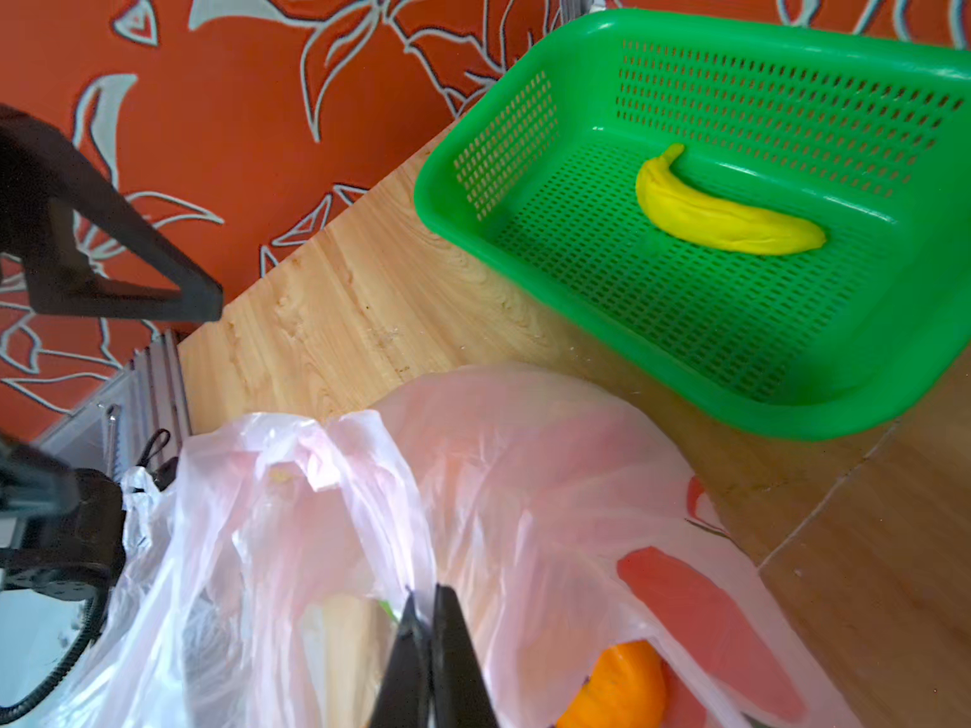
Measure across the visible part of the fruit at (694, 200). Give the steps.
True size ≈ 13.1 cm
Endpoints: (641, 169), (783, 253)
Apparent size = √((783 − 641)² + (253 − 169)²) = 165 px
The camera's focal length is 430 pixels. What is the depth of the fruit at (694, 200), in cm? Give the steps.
Distance = focal length × true size ÷ apparent size = 430 × 13.1 ÷ 165 = 34.1 cm
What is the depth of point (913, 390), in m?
0.201
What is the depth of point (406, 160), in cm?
64.0
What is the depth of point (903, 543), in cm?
25.1
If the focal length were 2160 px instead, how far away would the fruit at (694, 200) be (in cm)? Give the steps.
Distance = focal length × true size ÷ apparent size = 2160 × 13.1 ÷ 165 = 171.5 cm
